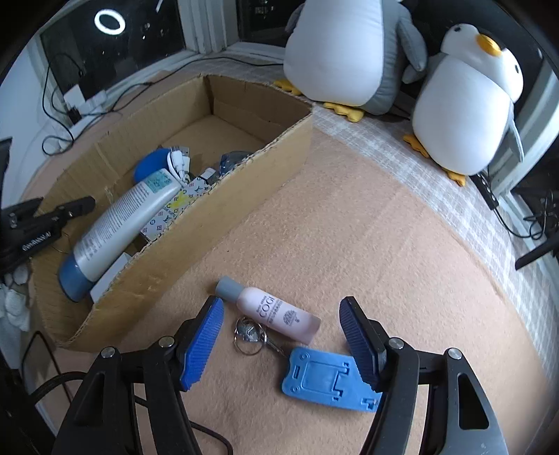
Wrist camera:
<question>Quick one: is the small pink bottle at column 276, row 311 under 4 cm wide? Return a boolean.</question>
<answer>true</answer>
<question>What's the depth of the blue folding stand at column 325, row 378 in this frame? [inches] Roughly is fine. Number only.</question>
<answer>5</answer>
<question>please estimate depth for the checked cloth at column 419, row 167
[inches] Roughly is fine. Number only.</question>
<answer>8</answer>
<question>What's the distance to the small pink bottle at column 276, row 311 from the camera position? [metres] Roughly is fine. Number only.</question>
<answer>0.13</answer>
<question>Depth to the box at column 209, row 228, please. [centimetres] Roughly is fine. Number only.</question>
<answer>14</answer>
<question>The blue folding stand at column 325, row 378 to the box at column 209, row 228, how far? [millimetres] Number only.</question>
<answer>124</answer>
